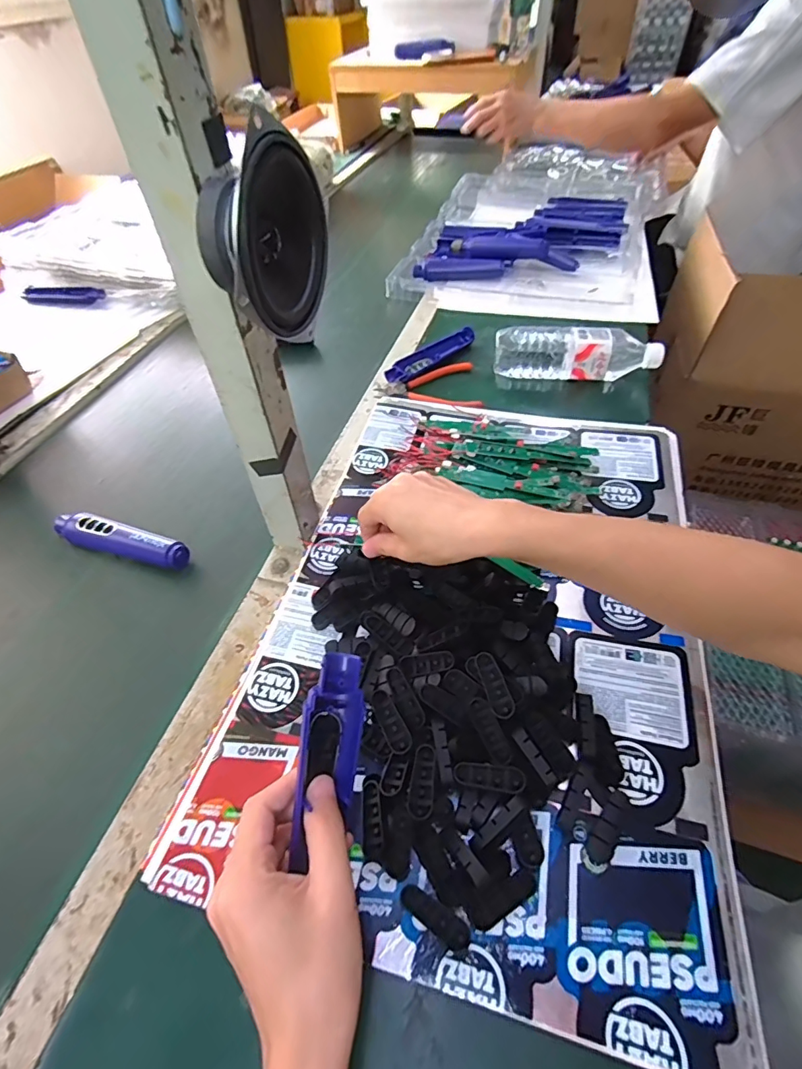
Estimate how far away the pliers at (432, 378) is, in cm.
69.0
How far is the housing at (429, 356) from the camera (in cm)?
73.8
